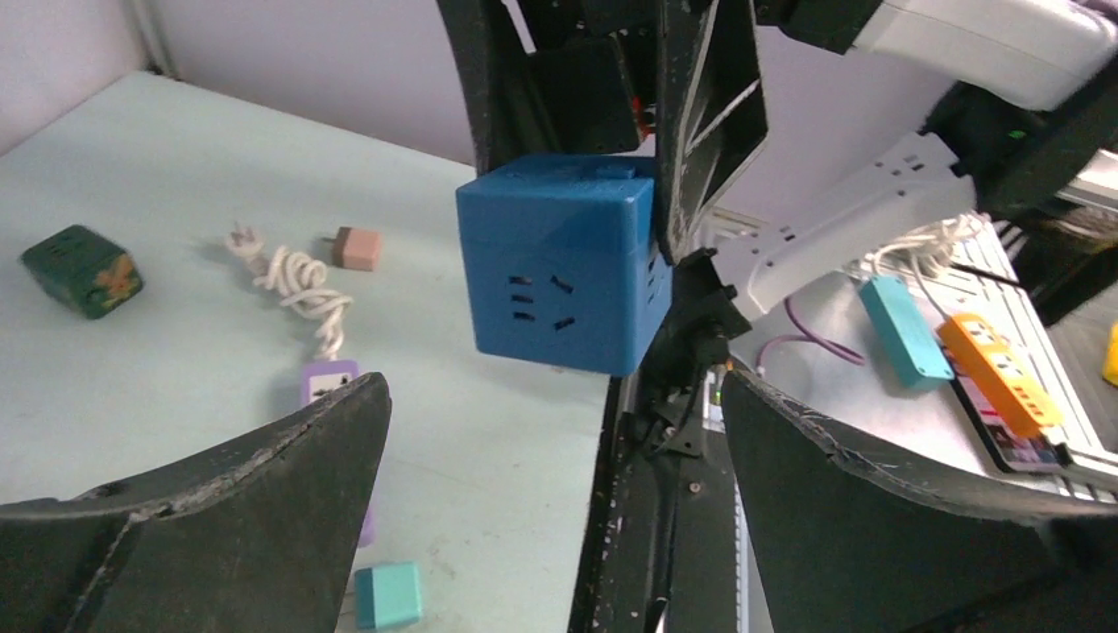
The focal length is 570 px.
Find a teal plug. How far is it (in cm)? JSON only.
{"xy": [385, 586], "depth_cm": 40.7}
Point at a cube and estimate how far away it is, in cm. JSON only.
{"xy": [568, 271], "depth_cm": 17.2}
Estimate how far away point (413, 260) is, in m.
0.644
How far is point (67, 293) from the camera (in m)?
0.485
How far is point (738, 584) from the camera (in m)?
0.484
